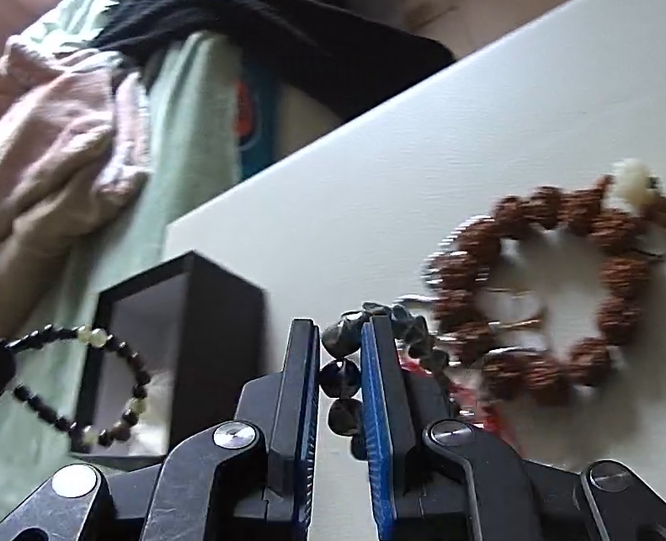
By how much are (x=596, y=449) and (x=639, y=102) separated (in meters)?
0.151

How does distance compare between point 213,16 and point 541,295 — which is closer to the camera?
point 541,295

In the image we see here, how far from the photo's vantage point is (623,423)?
0.161 m

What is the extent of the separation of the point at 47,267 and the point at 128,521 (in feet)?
1.813

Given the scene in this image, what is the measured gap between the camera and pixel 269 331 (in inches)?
11.71

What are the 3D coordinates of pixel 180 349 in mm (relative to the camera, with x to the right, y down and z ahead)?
(-74, 40, 246)

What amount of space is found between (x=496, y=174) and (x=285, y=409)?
0.186 metres

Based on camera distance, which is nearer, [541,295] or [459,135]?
[541,295]

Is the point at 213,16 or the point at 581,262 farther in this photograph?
the point at 213,16

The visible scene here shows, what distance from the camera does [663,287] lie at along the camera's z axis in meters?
0.168

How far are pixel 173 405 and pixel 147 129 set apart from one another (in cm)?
42.8

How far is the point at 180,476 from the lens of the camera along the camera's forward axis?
6.9 cm

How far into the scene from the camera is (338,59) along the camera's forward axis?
75.5 centimetres

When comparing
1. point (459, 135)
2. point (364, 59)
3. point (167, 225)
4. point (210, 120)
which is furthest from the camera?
point (364, 59)

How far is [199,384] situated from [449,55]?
2.838ft

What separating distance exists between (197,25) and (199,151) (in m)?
0.234

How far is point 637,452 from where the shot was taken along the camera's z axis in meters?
0.153

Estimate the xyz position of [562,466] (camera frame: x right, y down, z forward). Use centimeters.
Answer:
(8.4, 7.5, 17.1)

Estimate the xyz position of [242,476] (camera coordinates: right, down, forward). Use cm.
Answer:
(-1.4, 3.2, 7.5)

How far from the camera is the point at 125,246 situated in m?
0.471

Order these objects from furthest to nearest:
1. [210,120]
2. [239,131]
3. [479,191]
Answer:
[239,131]
[210,120]
[479,191]

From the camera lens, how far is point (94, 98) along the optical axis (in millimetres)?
570

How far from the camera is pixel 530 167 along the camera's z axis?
22.8cm
